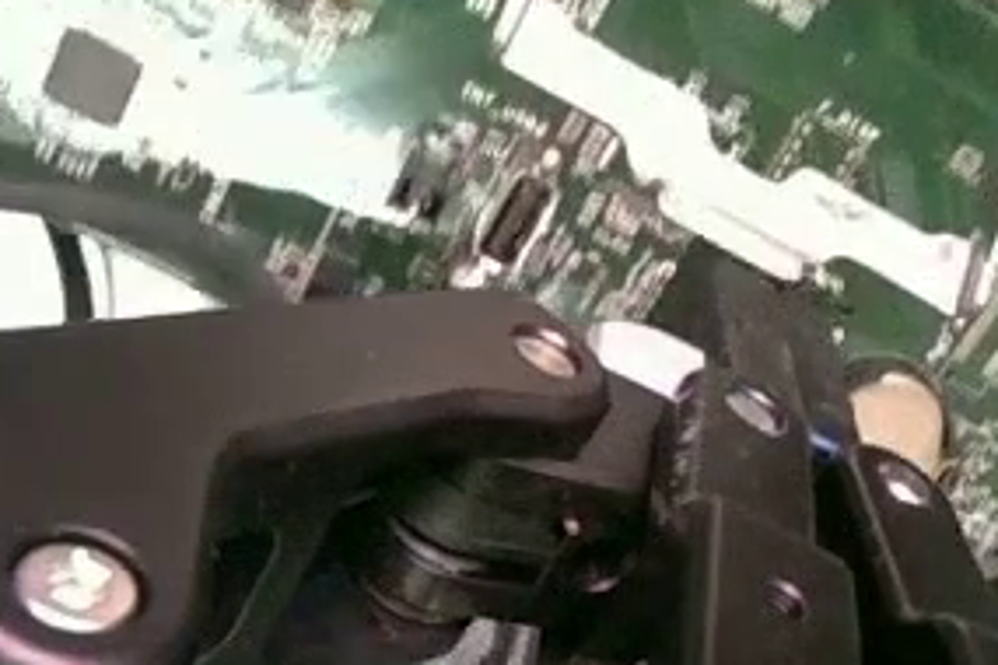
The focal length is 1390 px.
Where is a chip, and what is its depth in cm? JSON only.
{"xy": [92, 78], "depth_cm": 18.9}
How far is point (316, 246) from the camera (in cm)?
20.1
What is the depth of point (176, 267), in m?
0.195
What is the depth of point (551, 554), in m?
0.112
